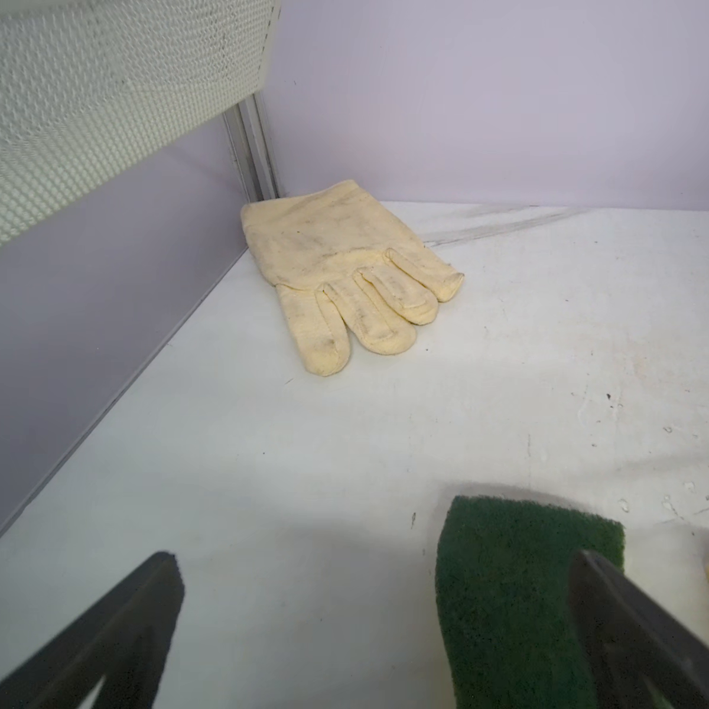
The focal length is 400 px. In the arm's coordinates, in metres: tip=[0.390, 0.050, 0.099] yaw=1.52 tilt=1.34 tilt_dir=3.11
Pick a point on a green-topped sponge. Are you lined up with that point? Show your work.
Green-topped sponge: at (508, 542)
Going straight down, the gripper lands at: (399, 673)
Offset right in the image ≈ 0.045 m
Offset up in the image ≈ 0.033 m
Image right, in the arm's axes = (cos(yaw), sin(yaw)) = (cos(1.52), sin(1.52)) = (0.051, 0.999)
Image up, in the arm's axes = (-sin(yaw), cos(yaw)) = (-0.999, 0.051)
Move = offset right × image right + offset up × image up = 0.045 × (0.051, 0.999) + 0.033 × (-0.999, 0.051) = (-0.031, 0.047) m
Target = tip + move = (0.390, 0.050) + (-0.031, 0.047) = (0.359, 0.097) m
Length of the move = √((-0.031)² + 0.047²) = 0.056 m
Lined up (within 0.02 m)? 0.056 ≥ 0.02, so no
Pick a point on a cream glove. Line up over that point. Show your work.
Cream glove: at (347, 264)
Going straight down, the gripper lands at: (399, 673)
Offset right in the image ≈ -0.031 m
Offset up in the image ≈ 0.254 m
Image right, in the arm's axes = (cos(yaw), sin(yaw)) = (cos(1.52), sin(1.52)) = (0.051, 0.999)
Image up, in the arm's axes = (-sin(yaw), cos(yaw)) = (-0.999, 0.051)
Move = offset right × image right + offset up × image up = -0.031 × (0.051, 0.999) + 0.254 × (-0.999, 0.051) = (-0.255, -0.018) m
Target = tip + move = (0.390, 0.050) + (-0.255, -0.018) = (0.135, 0.032) m
Length of the move = √((-0.255)² + (-0.018)²) = 0.256 m
Lined up before moving (within 0.02 m)? 0.256 ≥ 0.02, so no
